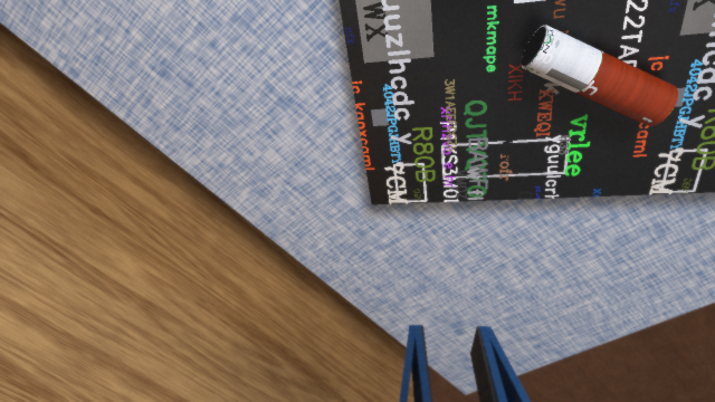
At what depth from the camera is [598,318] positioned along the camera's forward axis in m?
0.378

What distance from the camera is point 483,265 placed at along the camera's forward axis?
14.19 inches

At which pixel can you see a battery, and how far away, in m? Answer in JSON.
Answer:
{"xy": [599, 76], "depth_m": 0.233}

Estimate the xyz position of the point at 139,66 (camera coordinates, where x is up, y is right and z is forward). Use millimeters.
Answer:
(78, -127, 300)

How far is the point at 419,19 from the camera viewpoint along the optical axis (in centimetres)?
24.8

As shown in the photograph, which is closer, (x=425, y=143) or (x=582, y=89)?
(x=582, y=89)

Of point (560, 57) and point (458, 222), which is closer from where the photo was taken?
point (560, 57)

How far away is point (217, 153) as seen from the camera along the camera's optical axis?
13.03 inches

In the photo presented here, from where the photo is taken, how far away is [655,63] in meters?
0.246

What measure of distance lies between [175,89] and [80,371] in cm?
17.2

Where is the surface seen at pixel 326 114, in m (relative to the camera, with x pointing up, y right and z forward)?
(0.051, -0.018, 0.304)

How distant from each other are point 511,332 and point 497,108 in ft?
0.664

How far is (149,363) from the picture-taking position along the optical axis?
33.1 centimetres

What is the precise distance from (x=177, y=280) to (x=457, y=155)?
22.4 cm

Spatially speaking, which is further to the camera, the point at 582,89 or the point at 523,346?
the point at 523,346

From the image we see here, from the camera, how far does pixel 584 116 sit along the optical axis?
0.876 ft

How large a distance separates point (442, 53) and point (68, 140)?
27.6 centimetres

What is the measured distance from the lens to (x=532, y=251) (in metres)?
0.348

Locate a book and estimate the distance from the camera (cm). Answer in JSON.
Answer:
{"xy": [516, 122], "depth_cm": 27.4}
